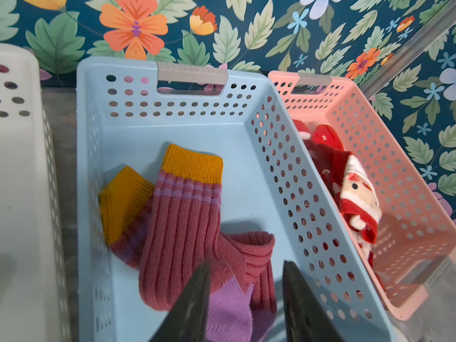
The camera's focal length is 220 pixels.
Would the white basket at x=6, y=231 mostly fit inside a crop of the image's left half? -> Yes
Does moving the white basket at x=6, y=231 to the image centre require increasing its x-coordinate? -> Yes
